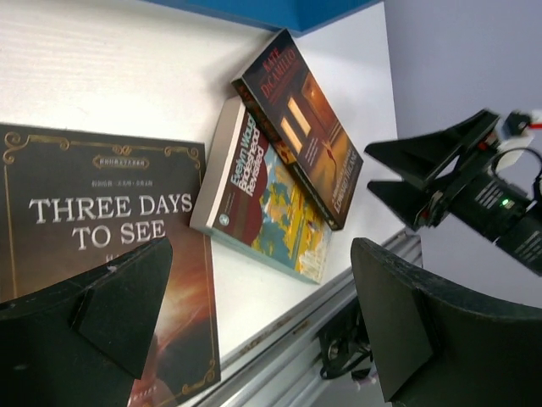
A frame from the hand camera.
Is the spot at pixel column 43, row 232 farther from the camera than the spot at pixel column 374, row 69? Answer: no
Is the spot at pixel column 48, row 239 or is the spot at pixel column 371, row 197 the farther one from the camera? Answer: the spot at pixel column 371, row 197
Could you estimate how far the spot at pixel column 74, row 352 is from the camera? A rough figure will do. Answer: about 0.08 m
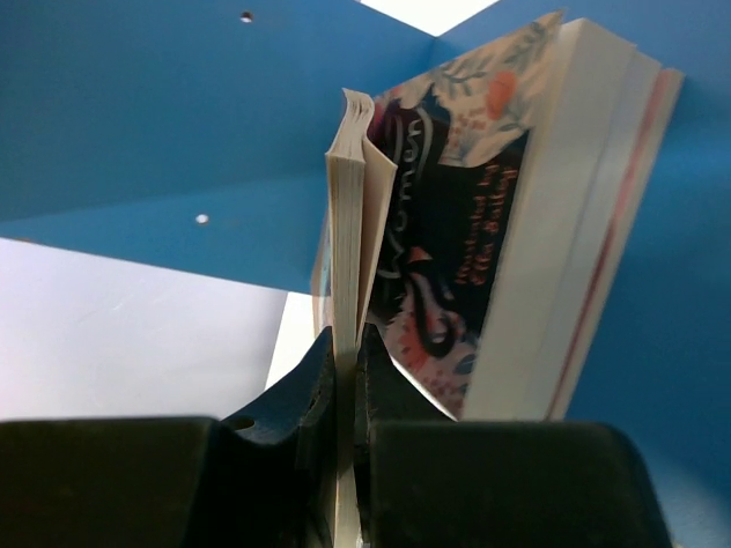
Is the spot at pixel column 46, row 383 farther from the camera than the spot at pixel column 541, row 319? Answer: yes
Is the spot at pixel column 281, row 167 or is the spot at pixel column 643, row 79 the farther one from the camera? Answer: the spot at pixel column 281, row 167
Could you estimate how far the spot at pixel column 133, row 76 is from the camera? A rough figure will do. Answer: about 0.26 m
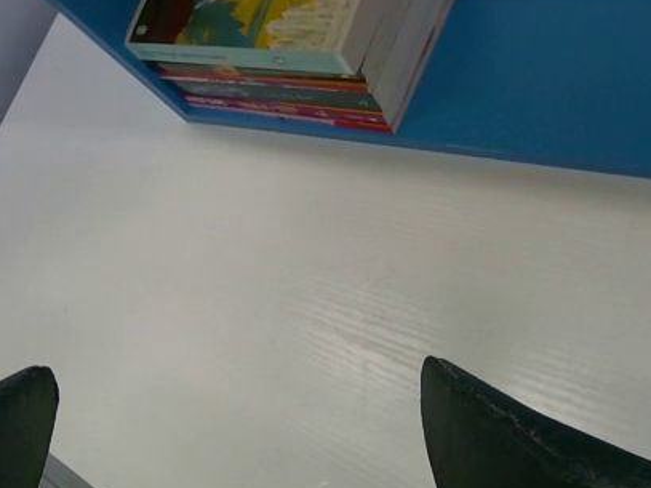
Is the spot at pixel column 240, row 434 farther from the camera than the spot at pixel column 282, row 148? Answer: no
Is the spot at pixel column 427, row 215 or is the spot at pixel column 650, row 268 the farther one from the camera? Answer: the spot at pixel column 427, row 215
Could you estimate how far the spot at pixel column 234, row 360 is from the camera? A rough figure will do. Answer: about 0.42 m
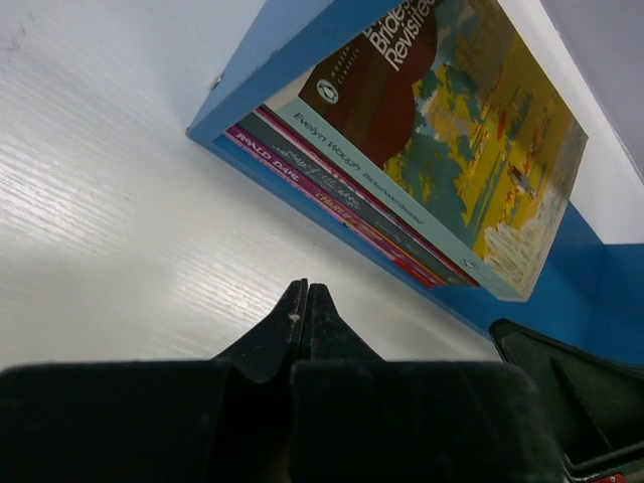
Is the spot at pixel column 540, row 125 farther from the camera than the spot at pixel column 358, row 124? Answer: yes
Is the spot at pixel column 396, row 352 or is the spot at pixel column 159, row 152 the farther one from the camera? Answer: the spot at pixel column 396, row 352
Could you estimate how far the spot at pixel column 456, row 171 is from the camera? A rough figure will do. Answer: about 0.21 m
